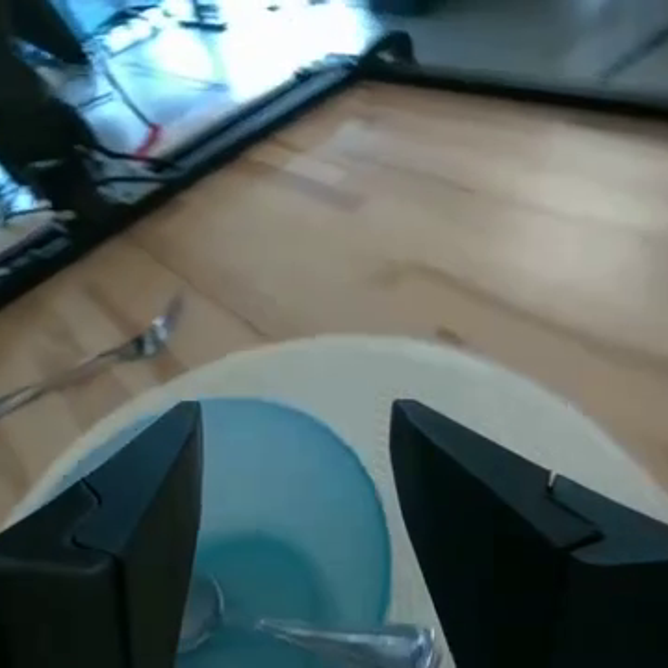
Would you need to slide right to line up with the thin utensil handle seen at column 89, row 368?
no
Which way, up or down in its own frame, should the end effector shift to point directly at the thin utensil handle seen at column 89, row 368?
down
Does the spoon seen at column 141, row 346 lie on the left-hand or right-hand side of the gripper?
left
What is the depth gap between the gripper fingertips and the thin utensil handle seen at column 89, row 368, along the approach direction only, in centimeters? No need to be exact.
33cm
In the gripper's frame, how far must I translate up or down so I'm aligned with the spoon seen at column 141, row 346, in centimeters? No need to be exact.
12cm down
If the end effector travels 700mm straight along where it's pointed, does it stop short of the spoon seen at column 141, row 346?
no
